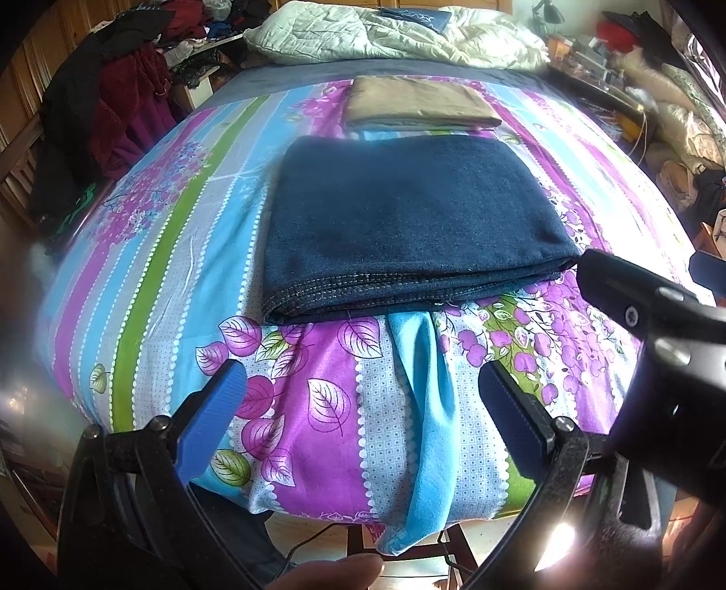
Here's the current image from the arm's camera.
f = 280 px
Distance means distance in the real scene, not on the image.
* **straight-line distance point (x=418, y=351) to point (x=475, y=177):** 20.9 centimetres.
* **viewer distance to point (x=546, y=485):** 4.2 centimetres.
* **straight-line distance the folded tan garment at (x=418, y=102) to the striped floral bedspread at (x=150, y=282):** 55.9 centimetres.
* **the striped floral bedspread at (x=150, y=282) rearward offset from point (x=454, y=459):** 13.1 centimetres.
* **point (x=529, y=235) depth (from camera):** 24.3 centimetres.
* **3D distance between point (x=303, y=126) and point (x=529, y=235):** 45.5 centimetres.
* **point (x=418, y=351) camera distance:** 22.4 centimetres.
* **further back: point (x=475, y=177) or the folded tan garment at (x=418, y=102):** The folded tan garment at (x=418, y=102).
